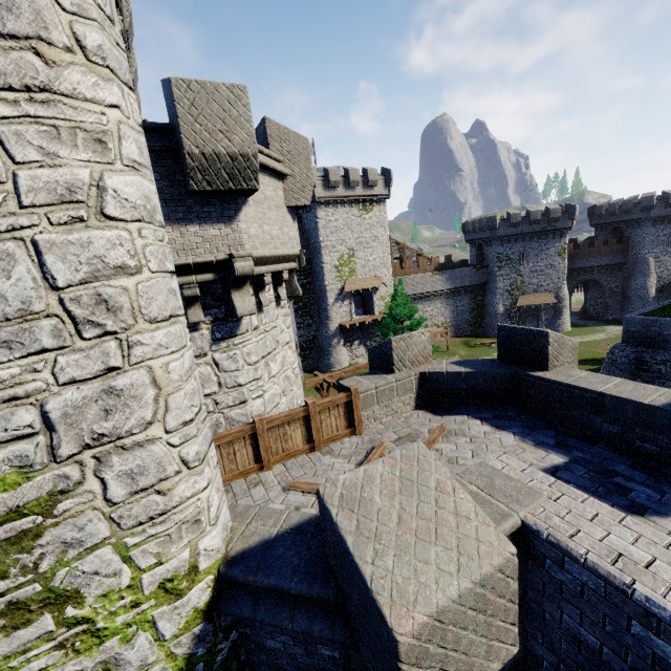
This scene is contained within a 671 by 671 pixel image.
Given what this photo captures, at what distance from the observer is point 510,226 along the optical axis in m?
44.9

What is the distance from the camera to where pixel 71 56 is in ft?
8.32

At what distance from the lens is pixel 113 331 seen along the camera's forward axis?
2.84 metres

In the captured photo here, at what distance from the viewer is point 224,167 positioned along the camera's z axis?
6.42 metres

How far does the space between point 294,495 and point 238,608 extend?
104 inches

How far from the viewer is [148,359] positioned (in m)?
3.07

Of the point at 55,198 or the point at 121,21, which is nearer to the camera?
the point at 55,198

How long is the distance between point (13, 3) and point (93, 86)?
1.82 ft

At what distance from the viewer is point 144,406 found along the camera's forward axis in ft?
10.0

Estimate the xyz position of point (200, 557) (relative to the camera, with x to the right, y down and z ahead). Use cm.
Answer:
(-144, 236, 357)

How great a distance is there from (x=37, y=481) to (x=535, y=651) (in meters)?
5.77

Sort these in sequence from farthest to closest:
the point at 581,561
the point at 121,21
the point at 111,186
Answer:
the point at 121,21 → the point at 581,561 → the point at 111,186

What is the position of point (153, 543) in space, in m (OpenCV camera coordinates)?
(-1.76, 2.01, 3.25)

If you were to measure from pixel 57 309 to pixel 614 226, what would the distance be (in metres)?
66.7

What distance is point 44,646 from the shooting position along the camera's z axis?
2.95 m

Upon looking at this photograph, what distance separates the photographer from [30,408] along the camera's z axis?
105 inches

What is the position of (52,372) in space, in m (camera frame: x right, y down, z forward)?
(-2.27, 0.30, 2.69)

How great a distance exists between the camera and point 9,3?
2291 millimetres

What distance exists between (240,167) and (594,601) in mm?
8056

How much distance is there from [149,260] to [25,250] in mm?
823

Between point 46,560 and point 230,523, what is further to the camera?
point 230,523

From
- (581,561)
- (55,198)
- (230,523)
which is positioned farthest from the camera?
(230,523)

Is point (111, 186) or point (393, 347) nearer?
point (111, 186)
